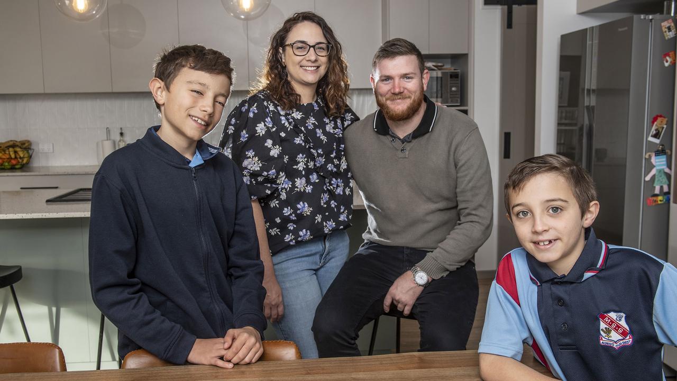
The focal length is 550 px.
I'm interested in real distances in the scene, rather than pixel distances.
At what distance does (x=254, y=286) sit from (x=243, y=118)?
0.61 m

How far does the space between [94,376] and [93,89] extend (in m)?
3.95

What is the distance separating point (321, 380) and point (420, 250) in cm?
105

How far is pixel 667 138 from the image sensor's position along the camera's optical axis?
257 cm

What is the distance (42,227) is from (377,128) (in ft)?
5.25

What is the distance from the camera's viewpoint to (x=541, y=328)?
1125mm

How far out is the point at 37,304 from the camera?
250 cm

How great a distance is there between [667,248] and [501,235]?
1823 mm

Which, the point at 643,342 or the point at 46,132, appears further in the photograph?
the point at 46,132

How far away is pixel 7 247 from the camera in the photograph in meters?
2.48

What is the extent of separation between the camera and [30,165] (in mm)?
4754

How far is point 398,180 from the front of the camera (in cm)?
193

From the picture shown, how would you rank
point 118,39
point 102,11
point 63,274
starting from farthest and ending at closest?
point 118,39
point 102,11
point 63,274

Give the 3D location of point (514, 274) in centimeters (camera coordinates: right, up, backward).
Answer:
(37, -18, -116)

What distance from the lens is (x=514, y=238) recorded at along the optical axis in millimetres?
4492

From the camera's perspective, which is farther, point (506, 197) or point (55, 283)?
point (55, 283)

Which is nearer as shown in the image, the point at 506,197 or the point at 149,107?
the point at 506,197

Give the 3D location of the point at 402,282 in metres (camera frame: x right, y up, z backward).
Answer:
(0.21, -0.30, -1.80)

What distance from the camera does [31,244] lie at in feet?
8.14

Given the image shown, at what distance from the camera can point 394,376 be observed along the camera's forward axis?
0.93 m

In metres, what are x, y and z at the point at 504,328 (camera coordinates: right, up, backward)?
(0.33, -0.28, -1.11)

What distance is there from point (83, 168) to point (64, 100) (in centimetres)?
67

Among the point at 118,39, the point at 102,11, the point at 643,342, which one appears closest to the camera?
the point at 643,342
